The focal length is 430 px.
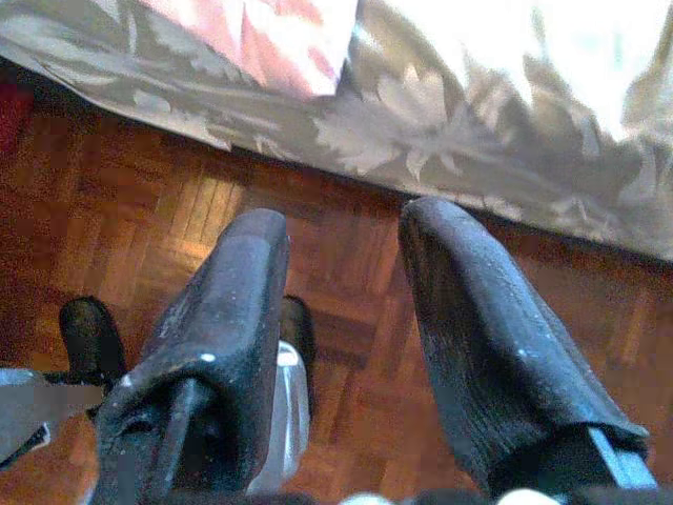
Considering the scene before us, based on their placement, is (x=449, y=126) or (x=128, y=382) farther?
(x=449, y=126)

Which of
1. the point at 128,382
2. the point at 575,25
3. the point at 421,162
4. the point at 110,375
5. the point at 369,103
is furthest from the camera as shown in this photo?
the point at 110,375

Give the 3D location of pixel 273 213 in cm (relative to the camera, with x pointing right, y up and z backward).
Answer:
(-1.2, 0.8, -9.0)

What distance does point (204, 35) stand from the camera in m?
0.259

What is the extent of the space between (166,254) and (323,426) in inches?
14.75

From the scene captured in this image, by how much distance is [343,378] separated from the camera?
2.241 feet

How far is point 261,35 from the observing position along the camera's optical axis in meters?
0.251

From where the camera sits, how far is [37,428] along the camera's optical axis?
429 mm

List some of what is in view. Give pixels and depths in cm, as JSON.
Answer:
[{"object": "floral bedsheet", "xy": [421, 125], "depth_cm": 34.3}]

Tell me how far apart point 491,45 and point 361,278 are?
0.451 meters

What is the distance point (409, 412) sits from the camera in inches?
27.05

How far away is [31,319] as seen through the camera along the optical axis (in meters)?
0.653

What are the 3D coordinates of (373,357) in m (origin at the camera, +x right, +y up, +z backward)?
(0.068, -0.177, -0.683)

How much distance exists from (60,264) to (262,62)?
1.853 feet

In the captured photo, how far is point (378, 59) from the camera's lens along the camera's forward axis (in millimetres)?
281

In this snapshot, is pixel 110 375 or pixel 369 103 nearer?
pixel 369 103

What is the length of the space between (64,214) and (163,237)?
0.514 ft

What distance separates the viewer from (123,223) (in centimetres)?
65.2
